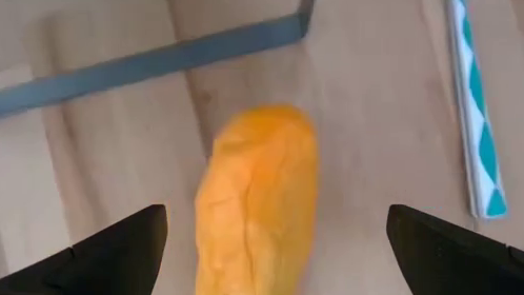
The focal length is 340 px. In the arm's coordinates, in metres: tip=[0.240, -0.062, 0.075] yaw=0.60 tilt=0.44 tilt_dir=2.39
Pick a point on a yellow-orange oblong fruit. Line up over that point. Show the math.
Yellow-orange oblong fruit: at (257, 218)
Going straight down, the gripper lands at: (281, 215)
Offset right in the picture ≈ -0.009 m
Offset up in the picture ≈ -0.001 m
Picture right, in the arm's axes = (cos(yaw), sin(yaw)) = (cos(0.60), sin(0.60)) = (0.825, 0.565)
Picture up, in the arm's axes = (-sin(yaw), cos(yaw)) = (-0.565, 0.825)
Move = offset right · picture right + offset up · picture up = -0.009 · (0.825, 0.565) + (-0.001) · (-0.565, 0.825) = (-0.007, -0.006) m
Target = tip + move = (0.240, -0.062) + (-0.007, -0.006) = (0.233, -0.068) m
Length of the move = √((-0.007)² + (-0.006)²) = 0.009 m
Lined up already (within 0.02 m)? 0.009 < 0.02, so yes
